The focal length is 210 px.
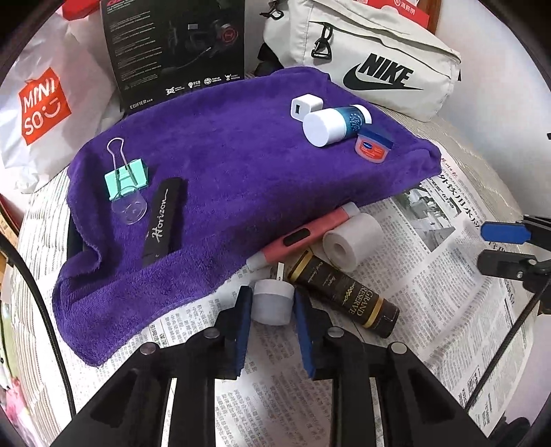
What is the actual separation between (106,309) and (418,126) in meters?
0.467

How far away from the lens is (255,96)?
0.230 metres

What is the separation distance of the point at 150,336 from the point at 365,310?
0.450 ft

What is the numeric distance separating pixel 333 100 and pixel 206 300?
0.281 meters

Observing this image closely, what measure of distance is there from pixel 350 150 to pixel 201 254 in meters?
0.180

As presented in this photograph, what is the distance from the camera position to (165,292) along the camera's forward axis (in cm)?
10.6

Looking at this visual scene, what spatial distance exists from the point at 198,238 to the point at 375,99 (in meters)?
0.347

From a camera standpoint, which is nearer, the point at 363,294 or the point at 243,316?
the point at 243,316

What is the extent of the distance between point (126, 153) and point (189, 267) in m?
0.183

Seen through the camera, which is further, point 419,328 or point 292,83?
point 292,83

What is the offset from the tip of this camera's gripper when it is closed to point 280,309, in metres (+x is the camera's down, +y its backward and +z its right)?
(0.003, 0.023, 0.005)

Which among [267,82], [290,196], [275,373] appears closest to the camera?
[275,373]

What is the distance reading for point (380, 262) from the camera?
142mm

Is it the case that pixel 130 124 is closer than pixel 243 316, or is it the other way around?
pixel 243 316

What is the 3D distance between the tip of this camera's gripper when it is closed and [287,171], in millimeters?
104

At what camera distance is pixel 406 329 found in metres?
0.115

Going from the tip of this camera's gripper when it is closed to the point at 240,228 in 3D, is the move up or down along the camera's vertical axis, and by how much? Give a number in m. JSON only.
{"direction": "up", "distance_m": 0.040}

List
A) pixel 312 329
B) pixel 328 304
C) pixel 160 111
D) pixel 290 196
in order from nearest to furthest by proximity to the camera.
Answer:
pixel 312 329 → pixel 328 304 → pixel 290 196 → pixel 160 111

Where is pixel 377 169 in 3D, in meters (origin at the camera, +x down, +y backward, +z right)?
(-0.052, -0.137, 0.078)

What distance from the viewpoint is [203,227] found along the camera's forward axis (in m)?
0.145

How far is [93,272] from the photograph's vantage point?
0.104 meters

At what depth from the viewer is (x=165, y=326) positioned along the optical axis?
115mm

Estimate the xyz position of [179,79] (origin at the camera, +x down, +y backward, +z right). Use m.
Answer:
(-0.253, -0.241, -0.147)

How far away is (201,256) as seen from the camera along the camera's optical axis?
10.3cm

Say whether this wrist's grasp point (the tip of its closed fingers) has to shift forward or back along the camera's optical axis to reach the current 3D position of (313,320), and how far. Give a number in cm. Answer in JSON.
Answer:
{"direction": "back", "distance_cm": 4.3}

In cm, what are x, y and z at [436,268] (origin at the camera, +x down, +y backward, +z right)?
(2.5, -13.8, 13.9)

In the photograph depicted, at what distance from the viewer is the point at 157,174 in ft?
0.558
